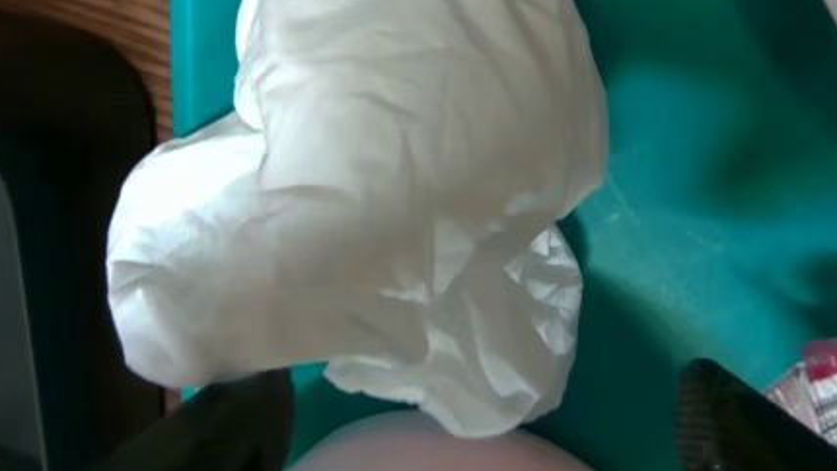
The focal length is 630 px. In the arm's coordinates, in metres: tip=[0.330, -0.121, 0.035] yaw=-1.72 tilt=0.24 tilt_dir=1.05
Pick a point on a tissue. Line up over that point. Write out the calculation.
Tissue: pixel (335, 236)
Spot straight below the gripper: (495, 346)
Offset right in the picture ≈ -0.017 m
Offset up in the picture ≈ 0.028 m
Picture right, in the arm's axes = (cos(yaw), sin(yaw)) = (cos(-1.72), sin(-1.72)) = (-0.149, -0.989)
Picture up, in the arm's axes = (-sin(yaw), cos(yaw)) = (0.989, -0.149)
Move = offset right × picture right + offset up × picture up = -0.017 × (-0.149, -0.989) + 0.028 × (0.989, -0.149) = (0.030, 0.013) m
New position = tip + move = (0.330, -0.121) + (0.030, 0.013) = (0.360, -0.108) m
Distance to move = √(0.030² + 0.013²) = 0.033 m
Already lined up (within 0.02 m)? 0.033 ≥ 0.02, so no
